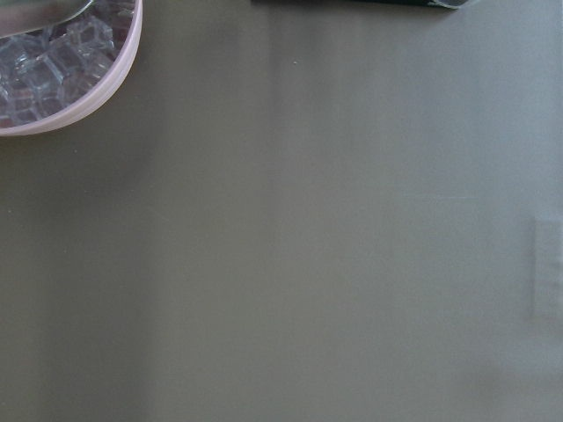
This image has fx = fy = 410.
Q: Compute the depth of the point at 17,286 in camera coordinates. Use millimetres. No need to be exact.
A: 347mm.
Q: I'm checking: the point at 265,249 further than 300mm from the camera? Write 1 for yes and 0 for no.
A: 1
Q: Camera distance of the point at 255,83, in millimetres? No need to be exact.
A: 376mm, roughly.
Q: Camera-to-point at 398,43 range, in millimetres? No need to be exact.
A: It's roughly 393mm from the lens.
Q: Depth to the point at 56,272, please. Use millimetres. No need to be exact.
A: Estimated at 351mm.
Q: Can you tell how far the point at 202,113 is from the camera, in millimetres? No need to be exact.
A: 369mm, roughly.
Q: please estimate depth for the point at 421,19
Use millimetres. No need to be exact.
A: The camera is 397mm from the point at 421,19.
